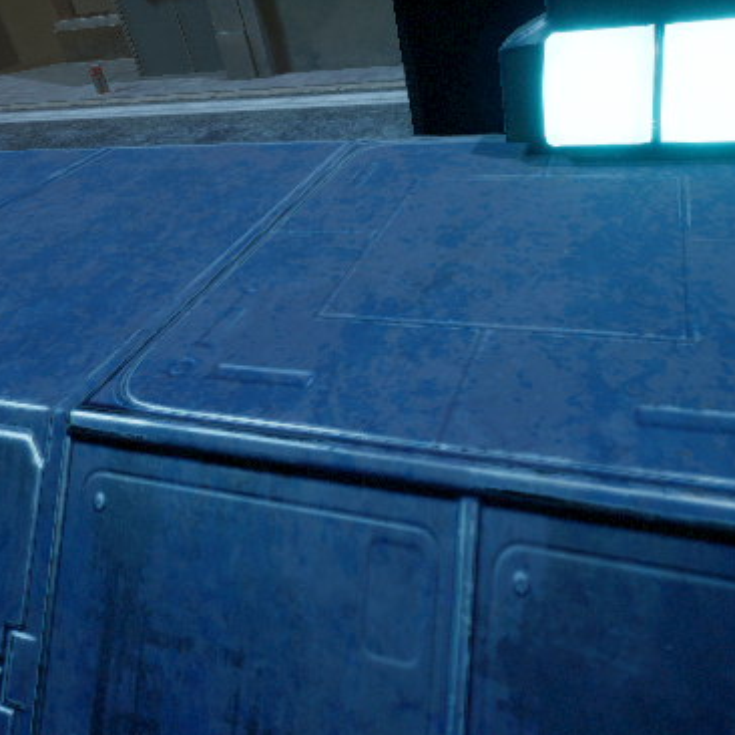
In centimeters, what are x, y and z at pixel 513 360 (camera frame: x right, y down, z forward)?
(22, -1, 96)

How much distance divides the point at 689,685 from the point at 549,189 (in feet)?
3.27

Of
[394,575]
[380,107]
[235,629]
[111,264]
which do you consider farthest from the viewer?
[380,107]

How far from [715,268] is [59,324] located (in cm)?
123

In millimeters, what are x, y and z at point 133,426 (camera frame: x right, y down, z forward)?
(-346, 79, 1041)

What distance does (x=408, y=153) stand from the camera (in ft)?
5.67

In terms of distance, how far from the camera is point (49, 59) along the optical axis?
58.6 ft

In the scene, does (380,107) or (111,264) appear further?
(380,107)

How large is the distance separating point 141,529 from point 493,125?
180 cm

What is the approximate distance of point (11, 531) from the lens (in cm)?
115

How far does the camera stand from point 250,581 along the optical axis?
0.96m

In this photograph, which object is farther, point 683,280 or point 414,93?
point 414,93

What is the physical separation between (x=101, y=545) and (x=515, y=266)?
810mm

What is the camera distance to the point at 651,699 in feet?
2.47

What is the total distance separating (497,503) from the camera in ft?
2.67

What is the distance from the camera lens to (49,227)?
176cm

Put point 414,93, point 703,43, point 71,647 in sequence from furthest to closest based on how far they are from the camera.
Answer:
point 414,93 → point 703,43 → point 71,647

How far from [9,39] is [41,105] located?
23.1 ft

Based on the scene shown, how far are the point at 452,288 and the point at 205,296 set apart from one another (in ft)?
1.63

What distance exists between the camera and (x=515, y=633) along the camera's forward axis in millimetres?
813

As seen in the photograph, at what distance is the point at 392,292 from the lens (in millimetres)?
1179

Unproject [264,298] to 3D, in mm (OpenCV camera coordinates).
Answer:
(-193, -141, 1253)

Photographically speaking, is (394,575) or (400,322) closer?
(394,575)
